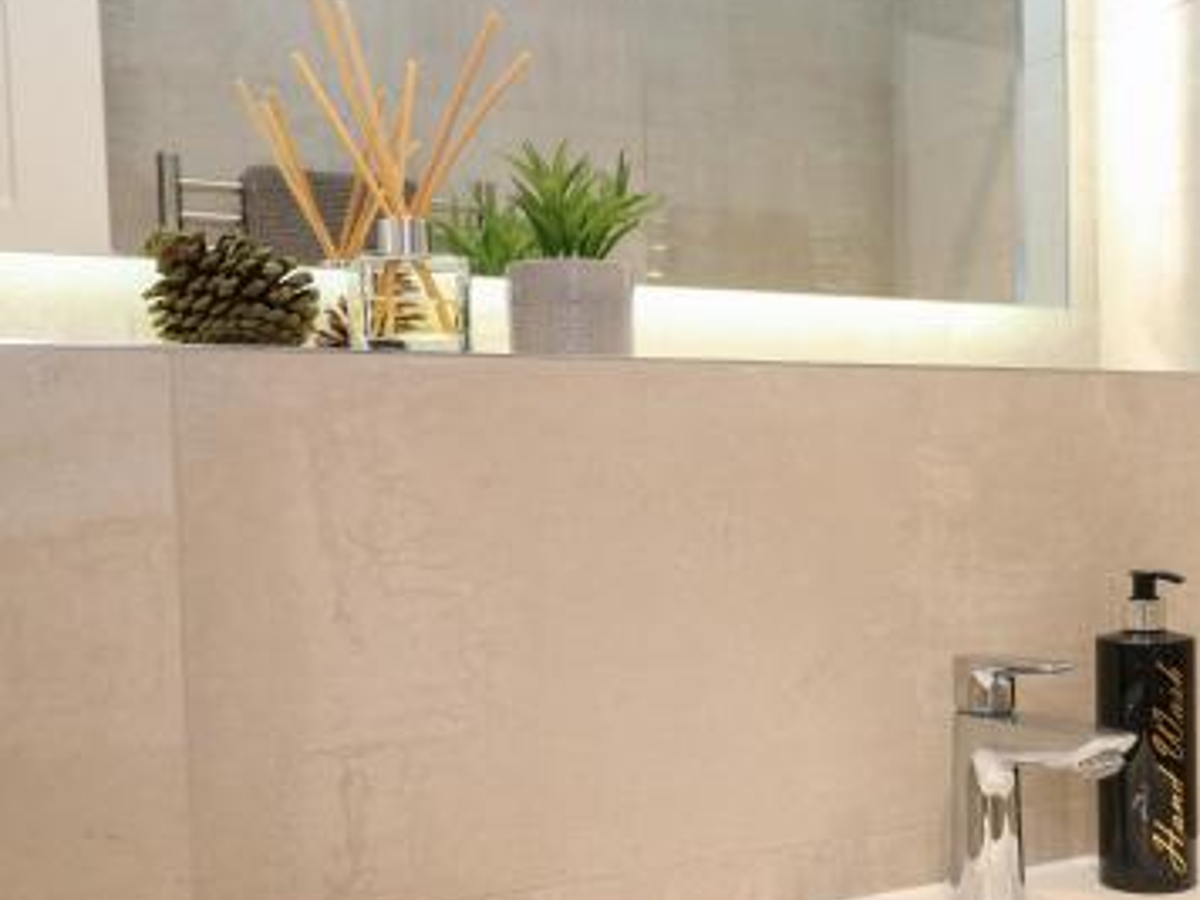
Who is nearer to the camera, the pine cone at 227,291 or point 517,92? pine cone at 227,291
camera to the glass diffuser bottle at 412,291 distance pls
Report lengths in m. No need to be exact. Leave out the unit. 1.3
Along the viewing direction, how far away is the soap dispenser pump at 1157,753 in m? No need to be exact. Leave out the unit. 1.4
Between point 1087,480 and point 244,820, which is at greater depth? point 1087,480
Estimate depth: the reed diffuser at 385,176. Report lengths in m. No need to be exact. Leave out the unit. 1.4
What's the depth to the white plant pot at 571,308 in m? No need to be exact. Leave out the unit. 1.4
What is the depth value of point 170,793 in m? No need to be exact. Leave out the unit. 1.2
